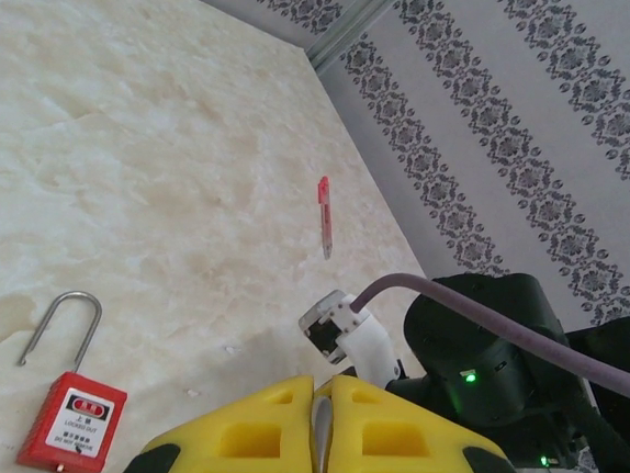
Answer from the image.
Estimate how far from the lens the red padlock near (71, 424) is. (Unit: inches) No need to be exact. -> 9 in.
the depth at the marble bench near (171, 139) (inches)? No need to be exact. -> 17 in.
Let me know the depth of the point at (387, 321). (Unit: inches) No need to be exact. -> 22 in.
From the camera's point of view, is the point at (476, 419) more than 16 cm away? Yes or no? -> Yes.
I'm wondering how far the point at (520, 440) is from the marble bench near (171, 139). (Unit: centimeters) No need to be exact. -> 38 cm.
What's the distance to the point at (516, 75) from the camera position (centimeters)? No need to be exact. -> 67 cm.
